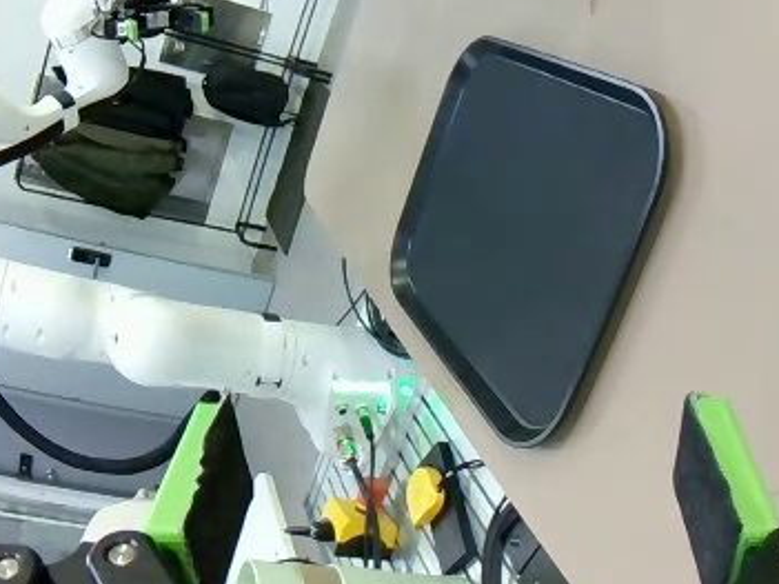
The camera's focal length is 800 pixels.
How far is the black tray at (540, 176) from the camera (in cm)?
61.8
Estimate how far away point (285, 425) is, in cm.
358.9
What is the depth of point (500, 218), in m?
0.653
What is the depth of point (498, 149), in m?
0.682
